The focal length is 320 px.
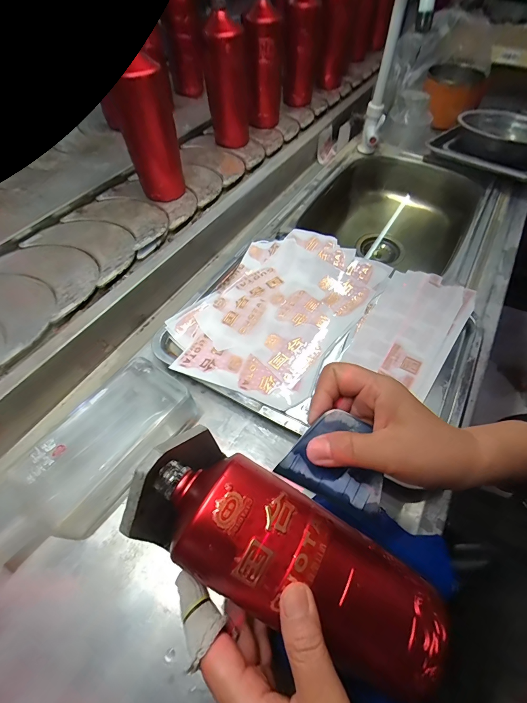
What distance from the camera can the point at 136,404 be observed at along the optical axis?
0.356 metres

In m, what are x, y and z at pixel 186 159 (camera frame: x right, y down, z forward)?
(-0.152, -0.389, 0.689)

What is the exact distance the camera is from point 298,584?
0.183 metres

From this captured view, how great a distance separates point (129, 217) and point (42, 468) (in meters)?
0.429

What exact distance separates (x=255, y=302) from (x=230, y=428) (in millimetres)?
197

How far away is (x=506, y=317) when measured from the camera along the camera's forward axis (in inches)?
40.19

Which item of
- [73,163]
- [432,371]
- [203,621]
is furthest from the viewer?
[73,163]

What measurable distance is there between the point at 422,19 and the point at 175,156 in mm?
417

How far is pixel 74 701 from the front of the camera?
10.04 inches

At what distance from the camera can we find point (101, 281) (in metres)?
0.487

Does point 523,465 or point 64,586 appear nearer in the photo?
point 523,465

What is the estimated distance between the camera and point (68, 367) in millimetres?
434

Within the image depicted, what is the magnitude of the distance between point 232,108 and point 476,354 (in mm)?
649

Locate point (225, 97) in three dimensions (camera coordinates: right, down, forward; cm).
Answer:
(-6.8, -49.0, 65.3)

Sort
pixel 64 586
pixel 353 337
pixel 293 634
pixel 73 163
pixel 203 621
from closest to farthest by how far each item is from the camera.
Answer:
1. pixel 293 634
2. pixel 203 621
3. pixel 64 586
4. pixel 353 337
5. pixel 73 163

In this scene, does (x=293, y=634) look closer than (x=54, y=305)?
Yes

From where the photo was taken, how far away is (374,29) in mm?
940

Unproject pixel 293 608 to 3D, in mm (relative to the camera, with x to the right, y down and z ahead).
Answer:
(18, 147, 176)

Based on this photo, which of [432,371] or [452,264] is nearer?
[432,371]

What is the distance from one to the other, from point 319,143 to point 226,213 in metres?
0.368

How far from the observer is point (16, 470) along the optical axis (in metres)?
0.316

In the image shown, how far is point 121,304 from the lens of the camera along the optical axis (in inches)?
18.56

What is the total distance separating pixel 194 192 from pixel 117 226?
6.12 inches
